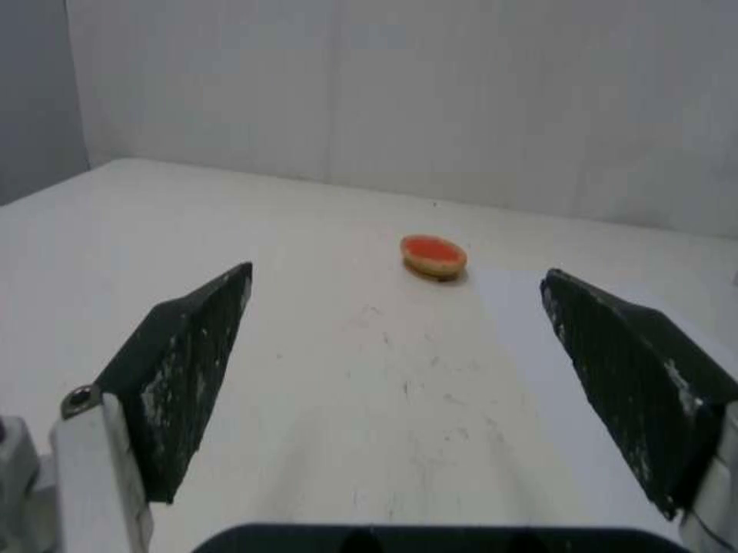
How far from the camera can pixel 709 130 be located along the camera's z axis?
1.801 feet

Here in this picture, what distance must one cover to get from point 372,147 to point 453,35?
165 mm

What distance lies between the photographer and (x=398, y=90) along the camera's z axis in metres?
0.547

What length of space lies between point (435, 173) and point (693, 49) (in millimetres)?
372

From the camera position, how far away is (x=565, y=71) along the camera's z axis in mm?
525

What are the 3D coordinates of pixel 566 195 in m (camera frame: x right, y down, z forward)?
(0.307, -0.095, 0.580)

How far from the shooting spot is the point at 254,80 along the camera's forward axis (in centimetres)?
56.0

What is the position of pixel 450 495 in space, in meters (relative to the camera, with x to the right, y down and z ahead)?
(0.043, 0.089, 0.201)

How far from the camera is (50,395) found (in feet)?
0.742

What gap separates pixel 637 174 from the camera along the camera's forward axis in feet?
1.869

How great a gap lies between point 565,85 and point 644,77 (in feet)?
0.364

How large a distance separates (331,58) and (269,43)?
0.093 metres

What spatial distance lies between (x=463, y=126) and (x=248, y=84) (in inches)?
12.82

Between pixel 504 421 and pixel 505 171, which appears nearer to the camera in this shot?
pixel 504 421

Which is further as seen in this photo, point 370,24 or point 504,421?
point 370,24

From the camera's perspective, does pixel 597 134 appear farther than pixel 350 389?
Yes

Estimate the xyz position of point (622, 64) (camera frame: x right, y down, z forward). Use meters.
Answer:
(0.355, -0.224, 0.520)

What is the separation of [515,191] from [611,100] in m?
0.159

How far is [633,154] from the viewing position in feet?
1.836

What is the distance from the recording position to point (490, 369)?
293 millimetres

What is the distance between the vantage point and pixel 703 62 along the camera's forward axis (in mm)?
520
